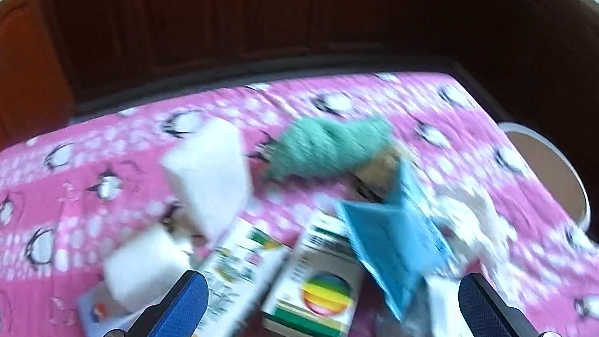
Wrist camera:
Question: Could you tell me whether the teal cloth located at (x=317, y=147) would fit into a gap 0.037 m wide?
Answer: no

Question: If I'm looking through this camera, how far away is the rainbow-marked box located at (x=308, y=305) in meters? Reply in plain English.
Answer: The camera is separated from the rainbow-marked box located at (x=308, y=305) by 0.179 m.

Question: How far does the teal cloth located at (x=317, y=147) lie from the point of view of this shot in meters? Reply in plain English.
Answer: The z-distance from the camera to the teal cloth located at (x=317, y=147) is 0.266 m.

